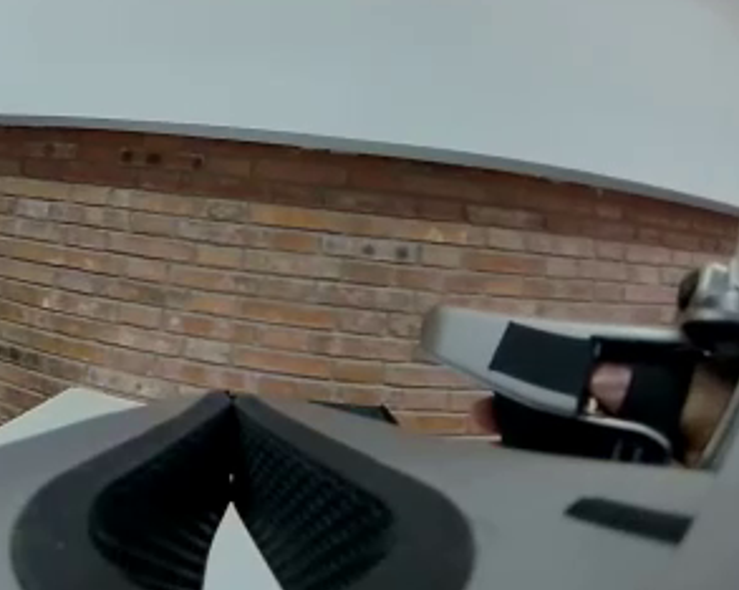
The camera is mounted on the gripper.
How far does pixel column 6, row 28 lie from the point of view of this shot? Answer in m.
About 0.532 m.
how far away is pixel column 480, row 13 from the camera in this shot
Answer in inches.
About 33.2 in.
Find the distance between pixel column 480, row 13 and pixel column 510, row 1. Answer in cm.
About 11.4 cm.
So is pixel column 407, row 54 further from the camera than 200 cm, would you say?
No.
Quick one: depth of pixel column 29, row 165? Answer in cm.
About 71.3 cm.
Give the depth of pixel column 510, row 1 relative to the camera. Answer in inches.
About 33.8 in.
